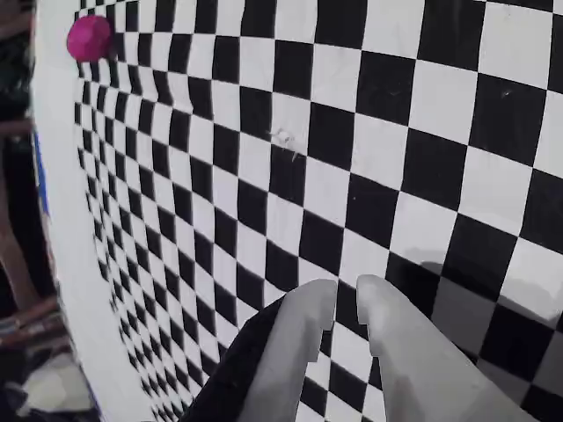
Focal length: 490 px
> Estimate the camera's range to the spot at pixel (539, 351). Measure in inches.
The camera sees the spot at pixel (539, 351) at a depth of 4.7 in.
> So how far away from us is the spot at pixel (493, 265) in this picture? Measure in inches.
The distance between the lens and the spot at pixel (493, 265) is 4.9 in.
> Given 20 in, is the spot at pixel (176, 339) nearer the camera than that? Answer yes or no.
yes
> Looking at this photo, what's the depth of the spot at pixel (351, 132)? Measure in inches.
The spot at pixel (351, 132) lies at roughly 5.9 in from the camera.
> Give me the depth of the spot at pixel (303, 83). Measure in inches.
Measured from the camera, the spot at pixel (303, 83) is 6.3 in away.
